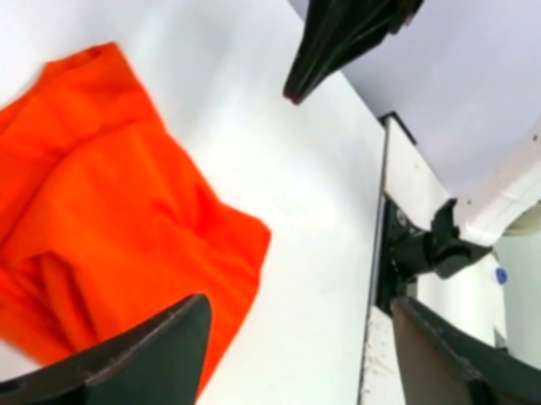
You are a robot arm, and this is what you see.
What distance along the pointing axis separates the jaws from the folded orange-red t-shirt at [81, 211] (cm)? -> Still 10.8 centimeters.
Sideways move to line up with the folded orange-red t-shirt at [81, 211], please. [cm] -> Maybe 13.8 centimeters left.
